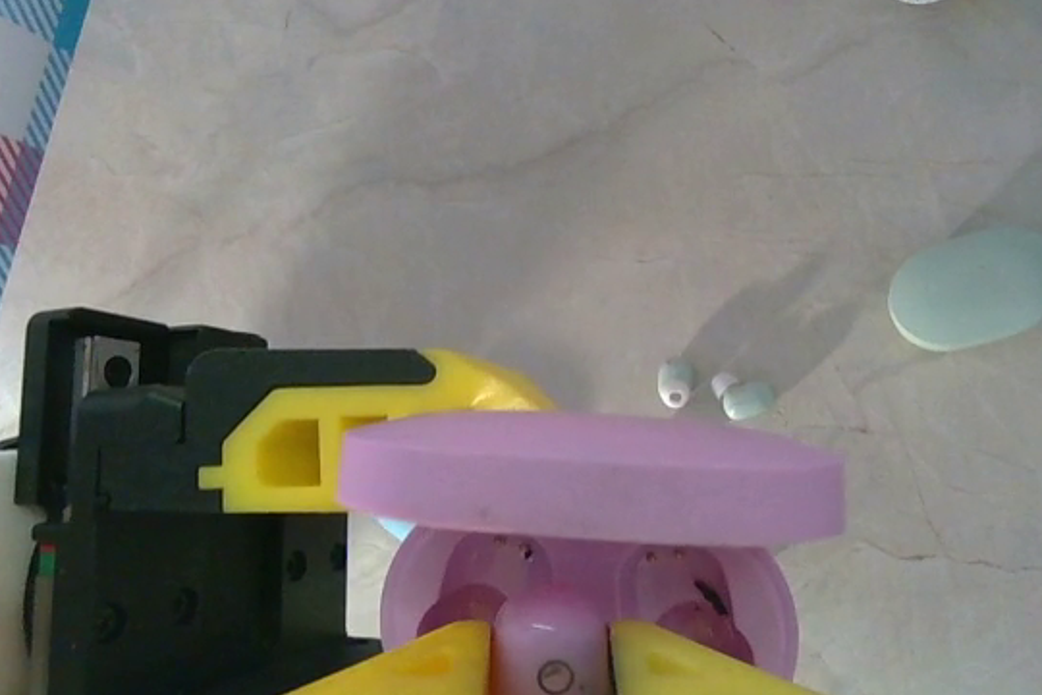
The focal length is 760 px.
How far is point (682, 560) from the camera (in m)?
0.11
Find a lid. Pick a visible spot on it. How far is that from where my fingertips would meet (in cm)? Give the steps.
Where the fingertips would meet: pixel (549, 663), depth ≈ 9.3 cm
Lid: pixel (556, 475), depth ≈ 7.2 cm
Ahead = object depth - fingertip depth = 7.2 - 9.3 = -2.1 cm
Right of the fingertips ≈ 0.0 cm
Down from the fingertips ≈ -2.6 cm
Straight-line distance = √(ahead² + right² + down²) = √((-2.1)² + 0.0² + (-2.6)²) = 3.3 cm
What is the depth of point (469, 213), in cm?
41.5
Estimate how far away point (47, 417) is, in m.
0.13
